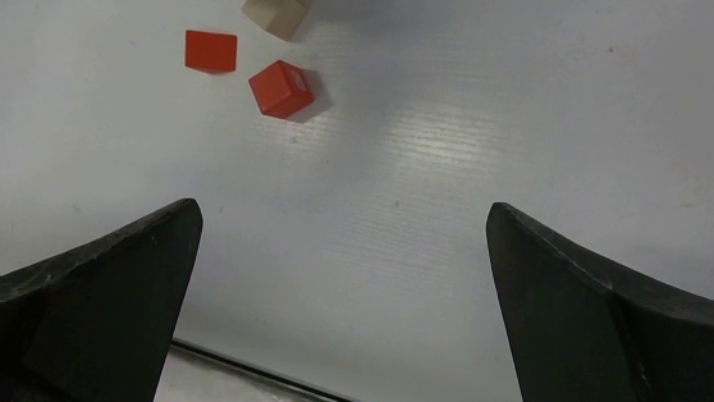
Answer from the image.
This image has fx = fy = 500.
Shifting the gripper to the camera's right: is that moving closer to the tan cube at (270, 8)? no
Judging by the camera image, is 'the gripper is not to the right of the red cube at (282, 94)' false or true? false
